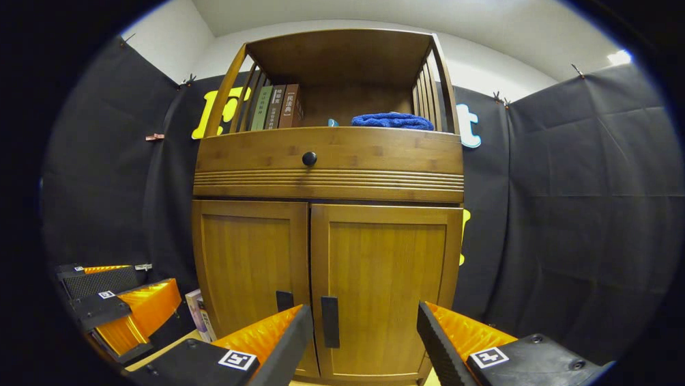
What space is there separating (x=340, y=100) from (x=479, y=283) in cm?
125.0

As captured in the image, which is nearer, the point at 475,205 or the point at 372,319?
the point at 372,319

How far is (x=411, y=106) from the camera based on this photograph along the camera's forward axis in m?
0.82

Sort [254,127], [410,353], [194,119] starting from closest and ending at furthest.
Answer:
[410,353] → [254,127] → [194,119]

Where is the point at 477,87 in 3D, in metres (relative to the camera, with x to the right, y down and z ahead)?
(0.849, -0.806, 1.079)

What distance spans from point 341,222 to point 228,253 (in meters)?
0.24

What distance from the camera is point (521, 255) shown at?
80.1cm

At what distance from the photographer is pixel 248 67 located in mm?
977

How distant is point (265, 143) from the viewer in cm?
40.5

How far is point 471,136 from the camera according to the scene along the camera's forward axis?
0.99 meters

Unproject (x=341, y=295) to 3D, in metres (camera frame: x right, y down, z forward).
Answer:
(-0.005, 0.212, 0.362)

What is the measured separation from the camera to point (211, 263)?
0.39 metres

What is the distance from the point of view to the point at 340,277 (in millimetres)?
365

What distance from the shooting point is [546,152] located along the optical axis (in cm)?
71.2

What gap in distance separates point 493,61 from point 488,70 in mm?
243

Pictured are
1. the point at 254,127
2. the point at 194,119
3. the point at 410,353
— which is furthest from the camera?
the point at 194,119

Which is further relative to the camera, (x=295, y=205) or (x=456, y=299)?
(x=456, y=299)

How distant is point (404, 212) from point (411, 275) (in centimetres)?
13.1

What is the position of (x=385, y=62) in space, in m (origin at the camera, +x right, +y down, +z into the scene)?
(0.137, -0.531, 0.644)

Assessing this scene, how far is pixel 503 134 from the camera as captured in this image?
3.288 ft

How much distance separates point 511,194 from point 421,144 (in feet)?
3.19

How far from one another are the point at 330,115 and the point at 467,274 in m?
1.10

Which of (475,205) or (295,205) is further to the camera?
(475,205)
